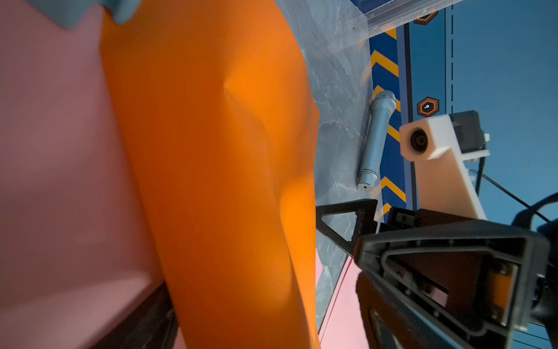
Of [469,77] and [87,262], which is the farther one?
[469,77]

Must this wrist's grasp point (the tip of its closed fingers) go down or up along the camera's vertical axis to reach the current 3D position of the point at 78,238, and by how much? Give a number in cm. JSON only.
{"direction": "up", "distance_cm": 2.8}

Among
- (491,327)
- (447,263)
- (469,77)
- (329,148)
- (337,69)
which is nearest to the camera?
(491,327)

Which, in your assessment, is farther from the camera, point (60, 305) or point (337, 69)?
point (337, 69)

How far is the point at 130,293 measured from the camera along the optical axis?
84 millimetres

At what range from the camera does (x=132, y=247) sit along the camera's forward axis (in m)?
0.085

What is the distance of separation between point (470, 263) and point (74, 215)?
0.624 feet

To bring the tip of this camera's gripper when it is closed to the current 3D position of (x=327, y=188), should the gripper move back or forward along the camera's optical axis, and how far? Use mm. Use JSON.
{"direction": "forward", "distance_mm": 154}

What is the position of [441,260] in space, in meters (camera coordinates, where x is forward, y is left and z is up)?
(0.122, -0.106, -0.052)

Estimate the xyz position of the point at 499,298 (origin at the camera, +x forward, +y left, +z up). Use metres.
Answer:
(0.101, -0.117, -0.061)

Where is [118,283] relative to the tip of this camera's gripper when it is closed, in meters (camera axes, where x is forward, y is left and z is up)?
(-0.014, 0.064, 0.007)

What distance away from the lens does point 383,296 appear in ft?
0.260

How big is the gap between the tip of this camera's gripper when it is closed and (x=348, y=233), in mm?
249

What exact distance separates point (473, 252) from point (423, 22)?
1.803 ft

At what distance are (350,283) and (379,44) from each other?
53.9cm

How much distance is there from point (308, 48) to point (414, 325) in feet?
0.753

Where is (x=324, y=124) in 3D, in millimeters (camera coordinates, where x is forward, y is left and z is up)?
(244, -64, 55)

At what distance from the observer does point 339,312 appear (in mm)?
273

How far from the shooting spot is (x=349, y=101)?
12.77 inches

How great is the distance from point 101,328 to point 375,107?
0.482m

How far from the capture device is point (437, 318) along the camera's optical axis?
4.13 inches

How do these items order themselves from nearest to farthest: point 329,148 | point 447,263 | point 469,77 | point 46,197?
point 46,197 < point 447,263 < point 329,148 < point 469,77

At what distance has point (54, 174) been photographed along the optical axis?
0.067 metres

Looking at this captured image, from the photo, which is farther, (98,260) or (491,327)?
(491,327)

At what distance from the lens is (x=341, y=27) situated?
30.2 centimetres

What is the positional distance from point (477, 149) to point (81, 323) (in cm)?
25.8

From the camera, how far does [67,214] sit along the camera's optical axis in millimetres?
70
